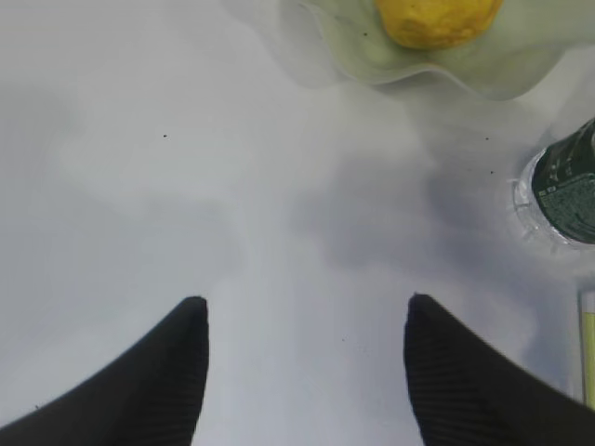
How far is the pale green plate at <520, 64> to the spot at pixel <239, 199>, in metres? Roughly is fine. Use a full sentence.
The direct distance between the pale green plate at <520, 64> and the spot at pixel <239, 199> works out to 0.17 m.
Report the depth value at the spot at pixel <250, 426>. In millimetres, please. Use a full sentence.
From the lens, the spot at pixel <250, 426> is about 240 mm away.
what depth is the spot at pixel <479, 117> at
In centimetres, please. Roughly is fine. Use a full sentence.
Seen from the camera, the spot at pixel <479, 117> lies at a depth of 28 cm.
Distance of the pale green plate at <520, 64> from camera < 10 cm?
No
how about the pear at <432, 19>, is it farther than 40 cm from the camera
No
